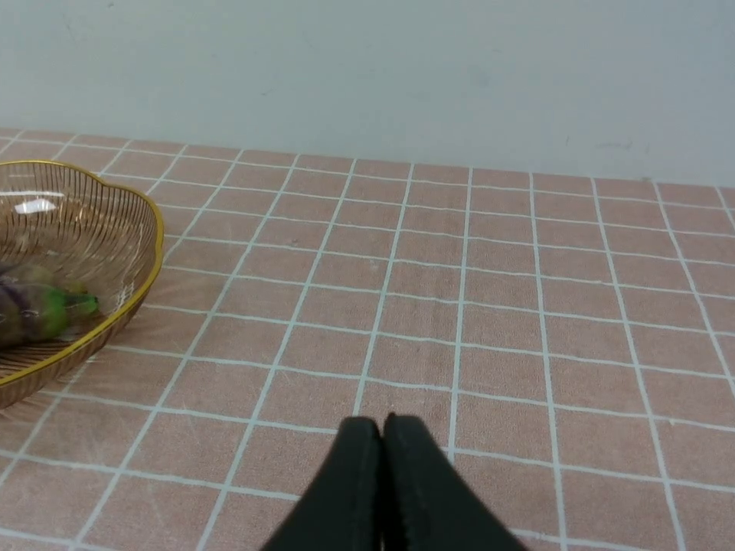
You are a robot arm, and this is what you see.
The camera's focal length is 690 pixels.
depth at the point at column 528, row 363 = 38.0 cm
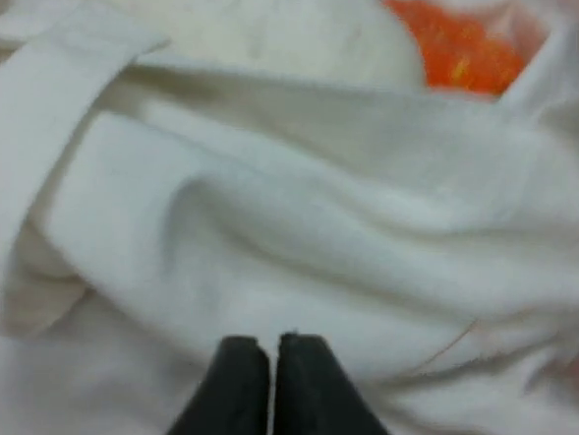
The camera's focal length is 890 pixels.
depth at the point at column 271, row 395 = 10.8 cm
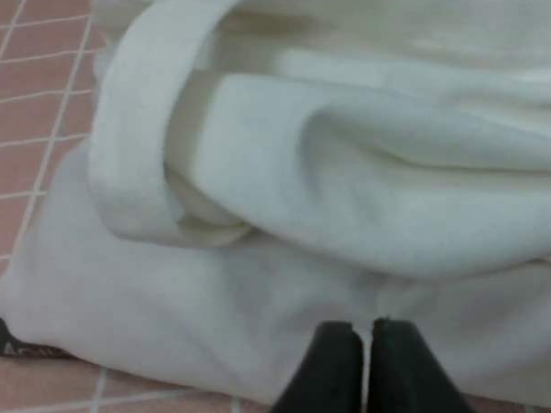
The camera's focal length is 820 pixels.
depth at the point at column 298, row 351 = 24.1 cm
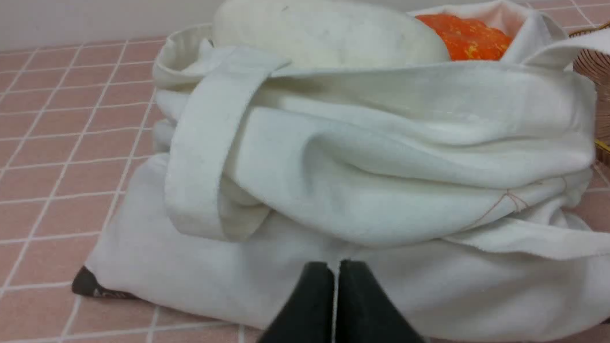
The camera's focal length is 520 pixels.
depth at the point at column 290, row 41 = 23.3 cm
